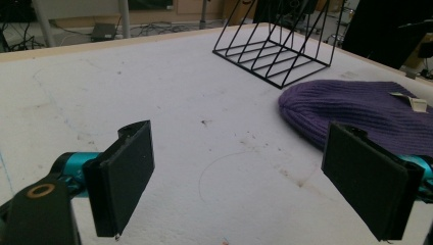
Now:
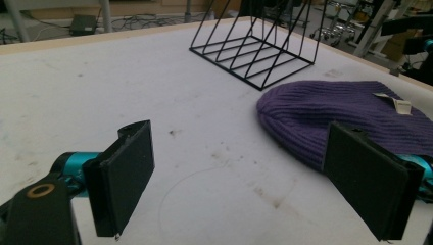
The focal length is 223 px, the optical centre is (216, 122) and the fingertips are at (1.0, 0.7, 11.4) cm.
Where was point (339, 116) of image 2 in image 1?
[356, 111]
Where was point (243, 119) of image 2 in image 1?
[266, 113]
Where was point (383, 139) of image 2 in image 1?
[399, 132]
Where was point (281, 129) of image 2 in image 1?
[302, 120]
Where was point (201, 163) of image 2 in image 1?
[231, 148]
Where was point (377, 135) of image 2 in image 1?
[393, 129]
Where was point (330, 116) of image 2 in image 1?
[348, 110]
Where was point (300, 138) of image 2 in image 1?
[320, 128]
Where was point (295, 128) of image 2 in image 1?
[315, 120]
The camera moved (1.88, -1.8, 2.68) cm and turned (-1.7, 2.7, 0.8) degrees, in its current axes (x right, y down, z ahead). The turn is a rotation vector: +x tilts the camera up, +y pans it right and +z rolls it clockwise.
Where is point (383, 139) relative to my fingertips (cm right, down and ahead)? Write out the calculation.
In image 1: (399, 132)
Lens distortion: small
Without the rotation = (399, 132) rotated by (1.7, -2.7, -0.8) degrees = (382, 123)
Parallax in y = 123 - 139 = -16 px
Pixels from centre = 123 - 122 = 1 px
Depth = (focal length * move down - pixels from centre * move ahead) / parallax = (223 * (-1.8) - 1 * 2.68) / (-16) = (-401.4 - 2.68) / (-16) = -404.08 / (-16) = 25.3 cm
Right of the camera ≈ 19.2 cm
Down from the camera ≈ 1.9 cm
From the fingertips = (right, down, depth) - fingertips = (19.2, 1.9, 25.3) - (1.0, 0.7, 11.4) = (18.2, 1.2, 13.9) cm
Would closing now pinch that exact spot? no
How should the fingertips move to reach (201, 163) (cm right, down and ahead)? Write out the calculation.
In image 1: (231, 148)
Lens distortion: small
Without the rotation = (231, 148) rotated by (1.7, -2.7, -0.8) degrees = (221, 141)
Parallax in y = 141 - 163 = -22 px
Pixels from centre = 141 - 122 = 19 px
Depth = (focal length * move down - pixels from centre * move ahead) / parallax = (223 * (-1.8) - 19 * 2.68) / (-22) = (-401.4 - 50.92) / (-22) = -452.32 / (-22) = 20.6 cm
Right of the camera = (x - centre x) * depth / focal length = (201 - 216) * 20.6 / 223 = -1.4 cm
Down from the camera = (y - centre y) * depth / focal length = (163 - 122) * 20.6 / 223 = 3.8 cm
From the fingertips = (right, down, depth) - fingertips = (-1.4, 3.8, 20.6) - (1.0, 0.7, 11.4) = (-2.4, 3.1, 9.2) cm
Would closing now pinch that exact spot? no
